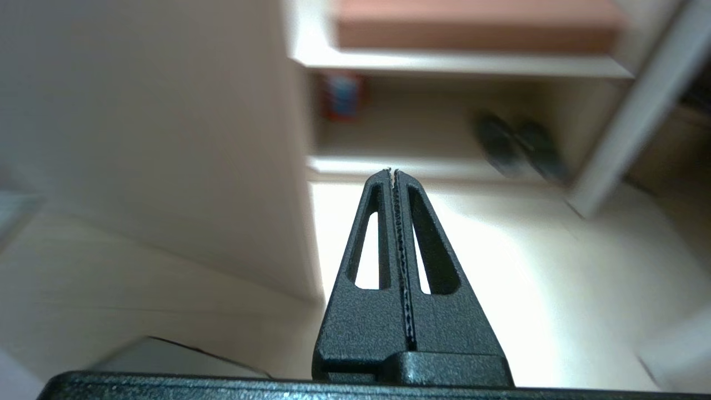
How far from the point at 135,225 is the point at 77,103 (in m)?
0.40

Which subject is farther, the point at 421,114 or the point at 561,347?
the point at 421,114

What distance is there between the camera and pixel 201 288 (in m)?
0.93

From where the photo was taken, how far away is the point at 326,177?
1.15 m

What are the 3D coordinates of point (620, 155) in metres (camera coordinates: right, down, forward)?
(0.687, -0.135, 0.899)

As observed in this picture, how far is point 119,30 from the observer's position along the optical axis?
1.537 feet

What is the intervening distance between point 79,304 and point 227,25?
898 mm

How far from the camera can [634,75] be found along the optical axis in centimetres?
81.9

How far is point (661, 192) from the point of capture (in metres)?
1.10

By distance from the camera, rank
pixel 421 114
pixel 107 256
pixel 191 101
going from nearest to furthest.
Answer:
pixel 191 101 → pixel 107 256 → pixel 421 114

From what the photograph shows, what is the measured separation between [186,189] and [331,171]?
50.9cm

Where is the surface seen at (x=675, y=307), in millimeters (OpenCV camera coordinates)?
(800, 246, 871)

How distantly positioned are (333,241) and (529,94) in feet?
3.04

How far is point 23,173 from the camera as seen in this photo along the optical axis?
39.05 inches

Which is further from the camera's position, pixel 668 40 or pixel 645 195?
pixel 645 195

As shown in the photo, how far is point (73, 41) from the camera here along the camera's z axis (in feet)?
1.69

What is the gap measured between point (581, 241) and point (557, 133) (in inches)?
14.14

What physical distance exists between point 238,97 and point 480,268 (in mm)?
764

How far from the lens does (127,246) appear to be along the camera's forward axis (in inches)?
40.00

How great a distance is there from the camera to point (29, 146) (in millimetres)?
843

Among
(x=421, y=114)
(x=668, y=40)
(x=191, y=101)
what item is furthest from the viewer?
(x=421, y=114)

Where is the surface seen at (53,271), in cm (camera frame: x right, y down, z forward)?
(-84.1, 17.8, 99.0)

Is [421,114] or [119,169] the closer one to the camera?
[119,169]
